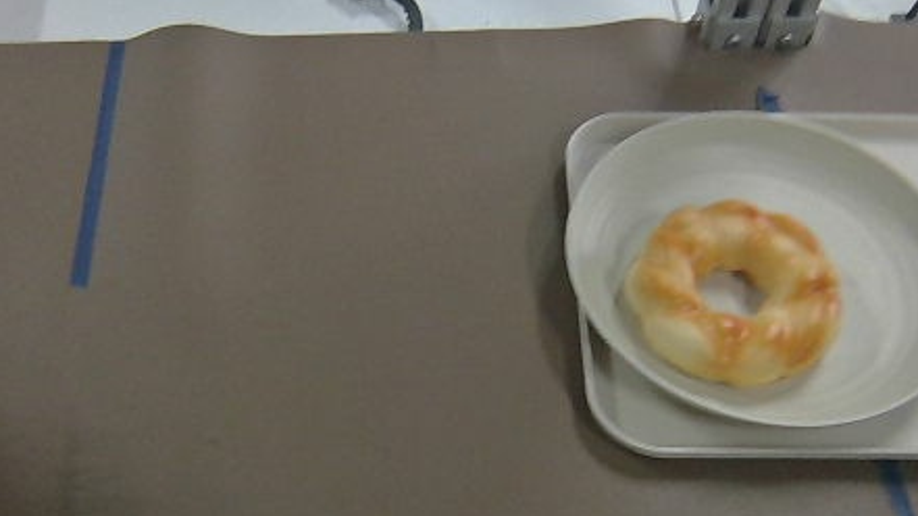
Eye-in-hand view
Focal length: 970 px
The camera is 41.5 centimetres above the table.
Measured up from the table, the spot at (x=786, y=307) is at 1.6 centimetres.
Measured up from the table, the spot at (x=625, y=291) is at 0.0 centimetres.
